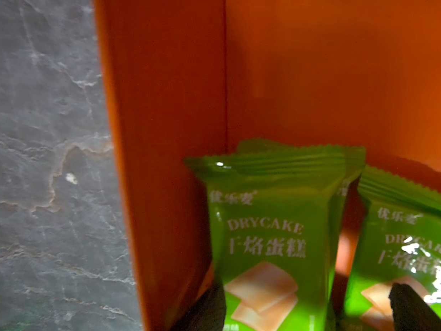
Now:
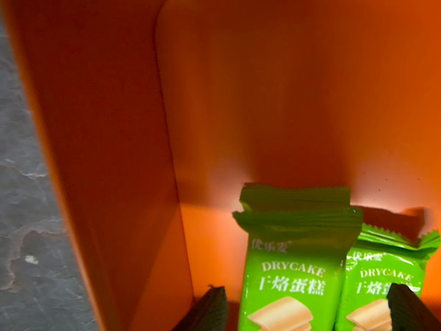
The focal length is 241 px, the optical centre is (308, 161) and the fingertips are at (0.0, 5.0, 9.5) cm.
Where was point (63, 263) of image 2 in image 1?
[100, 187]
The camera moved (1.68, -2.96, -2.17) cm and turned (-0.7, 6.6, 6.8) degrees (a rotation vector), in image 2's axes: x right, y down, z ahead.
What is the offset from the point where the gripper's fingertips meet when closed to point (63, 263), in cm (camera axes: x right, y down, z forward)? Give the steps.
Match in image 1: (100, 187)
Lens distortion: small, but non-square pixels can throw off triangulation
Depth ≈ 14.1 cm
Right of the camera ≈ -14.4 cm
Down from the camera ≈ 5.6 cm
Offset = (right, down, depth) - fingertips = (-14.4, 5.6, 14.1) - (0.0, 5.0, 9.5) = (-14.4, 0.6, 4.6) cm
Would the fingertips close on that exact spot? no
